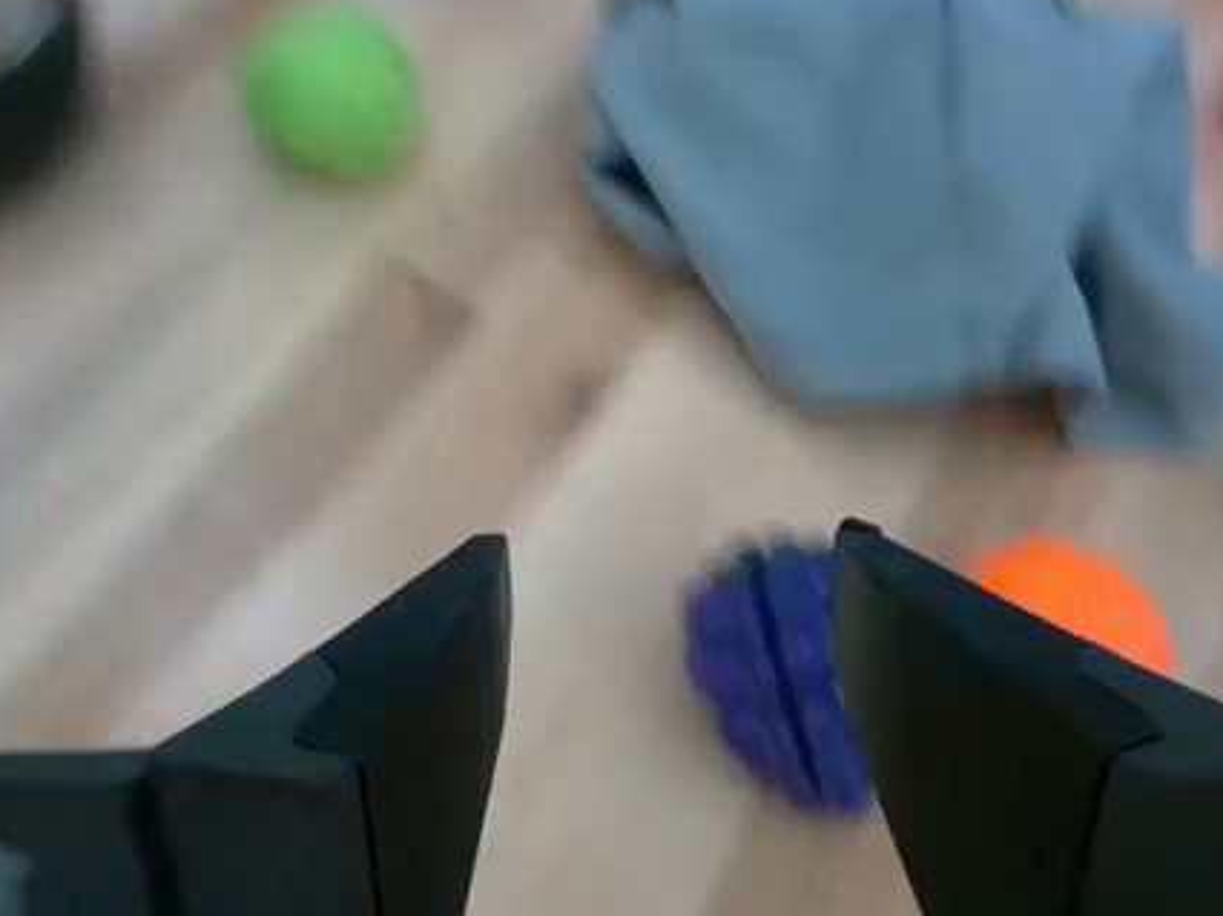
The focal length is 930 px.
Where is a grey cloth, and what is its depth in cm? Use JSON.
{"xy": [891, 139], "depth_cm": 26.9}
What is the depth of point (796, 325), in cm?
26.3
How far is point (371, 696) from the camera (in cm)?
6.6
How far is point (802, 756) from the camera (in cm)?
20.5
